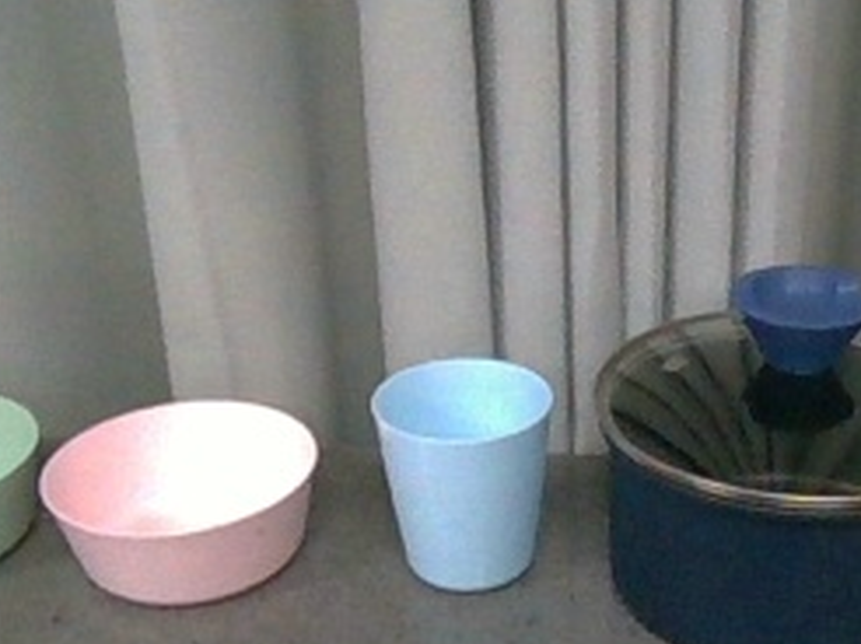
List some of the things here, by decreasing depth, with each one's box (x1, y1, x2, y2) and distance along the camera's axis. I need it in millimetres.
pink bowl: [38, 399, 318, 606]; 647 mm
light blue cup: [371, 357, 553, 592]; 550 mm

